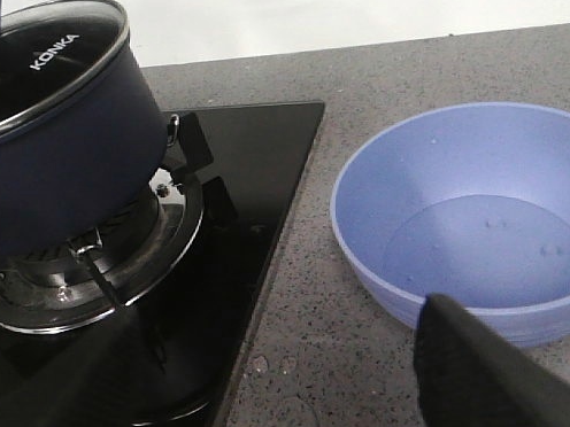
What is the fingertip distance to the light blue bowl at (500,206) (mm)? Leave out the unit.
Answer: 258
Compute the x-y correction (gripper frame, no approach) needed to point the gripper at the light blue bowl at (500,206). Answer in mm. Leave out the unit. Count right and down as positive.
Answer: [134, 58]
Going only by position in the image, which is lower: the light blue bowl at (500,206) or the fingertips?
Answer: the fingertips
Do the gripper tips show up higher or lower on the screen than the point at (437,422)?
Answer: higher
